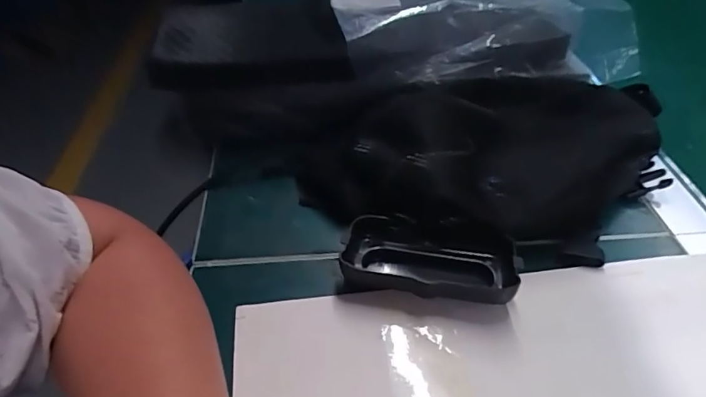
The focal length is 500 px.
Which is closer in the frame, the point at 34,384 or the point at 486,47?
the point at 34,384

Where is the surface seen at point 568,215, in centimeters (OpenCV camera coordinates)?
(15.1, 1.2, 35.0)

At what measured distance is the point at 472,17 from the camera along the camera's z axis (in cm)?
39.1

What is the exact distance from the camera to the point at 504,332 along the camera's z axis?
1.011 feet

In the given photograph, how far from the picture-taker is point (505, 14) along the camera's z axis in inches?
15.63

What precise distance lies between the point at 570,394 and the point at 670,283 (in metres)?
0.11

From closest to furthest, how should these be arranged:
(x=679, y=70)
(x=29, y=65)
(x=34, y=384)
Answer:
(x=34, y=384), (x=29, y=65), (x=679, y=70)

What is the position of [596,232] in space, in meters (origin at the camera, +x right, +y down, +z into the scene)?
(0.175, 0.025, 0.361)

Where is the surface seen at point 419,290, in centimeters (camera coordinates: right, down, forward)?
(4.2, 5.8, 31.7)

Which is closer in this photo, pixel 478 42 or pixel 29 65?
pixel 478 42

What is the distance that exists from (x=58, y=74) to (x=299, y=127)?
287mm

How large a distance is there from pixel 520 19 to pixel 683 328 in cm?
25.2

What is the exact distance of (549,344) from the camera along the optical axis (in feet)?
1.00

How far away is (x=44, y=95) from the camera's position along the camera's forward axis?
0.54 meters

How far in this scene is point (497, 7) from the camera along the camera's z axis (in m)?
0.40

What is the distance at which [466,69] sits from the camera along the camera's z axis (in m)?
0.42

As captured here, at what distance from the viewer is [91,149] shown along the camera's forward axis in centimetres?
55.8

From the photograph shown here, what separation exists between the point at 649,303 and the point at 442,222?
13.9 cm

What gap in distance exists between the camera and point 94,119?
535 mm

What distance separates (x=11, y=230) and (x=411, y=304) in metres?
0.22

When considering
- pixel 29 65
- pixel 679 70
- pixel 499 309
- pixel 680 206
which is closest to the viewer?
pixel 499 309

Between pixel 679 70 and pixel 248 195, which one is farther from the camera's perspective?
pixel 679 70

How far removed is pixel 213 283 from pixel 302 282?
60 mm
